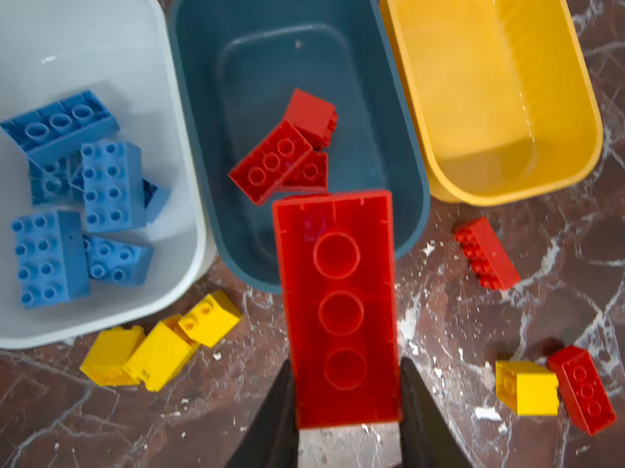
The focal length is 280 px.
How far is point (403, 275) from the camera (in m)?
0.279
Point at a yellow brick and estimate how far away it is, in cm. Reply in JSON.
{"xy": [526, 382], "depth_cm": 25.0}
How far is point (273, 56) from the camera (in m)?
0.282
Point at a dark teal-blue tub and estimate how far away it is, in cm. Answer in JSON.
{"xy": [276, 28], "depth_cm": 27.8}
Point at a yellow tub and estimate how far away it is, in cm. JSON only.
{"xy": [501, 98], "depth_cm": 30.9}
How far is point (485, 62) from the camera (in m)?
0.312
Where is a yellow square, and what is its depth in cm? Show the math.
Pixel: (167, 349)
Endpoints: (146, 337), (182, 367)
Size in pixels = √((182 − 146)² + (367 − 337)²) = 47 px
True size ≈ 3.5 cm
Depth = focal length × true size ÷ size in pixels = 280 × 3.5 ÷ 47 = 20.9 cm
